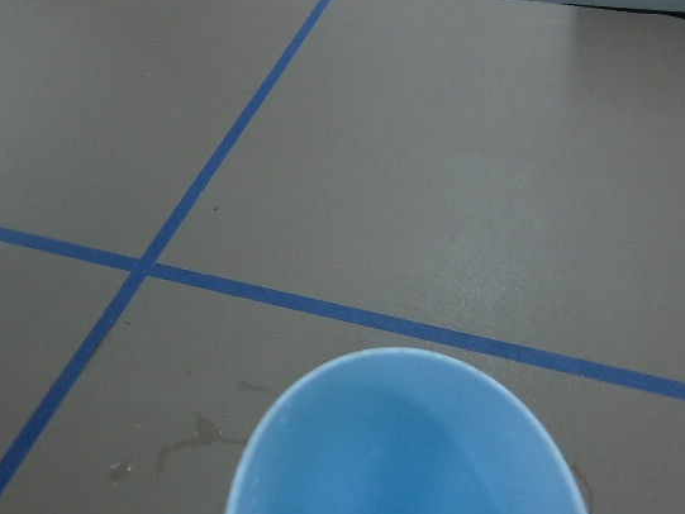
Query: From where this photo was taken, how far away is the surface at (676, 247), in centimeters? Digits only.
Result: 35.5
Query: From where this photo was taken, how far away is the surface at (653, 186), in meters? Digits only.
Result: 0.390
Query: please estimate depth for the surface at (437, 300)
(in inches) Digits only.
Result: 13.0
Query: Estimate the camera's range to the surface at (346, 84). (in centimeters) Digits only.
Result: 46.7
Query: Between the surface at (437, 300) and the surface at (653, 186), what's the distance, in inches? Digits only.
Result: 7.1
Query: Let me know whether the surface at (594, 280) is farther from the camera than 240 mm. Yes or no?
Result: Yes.
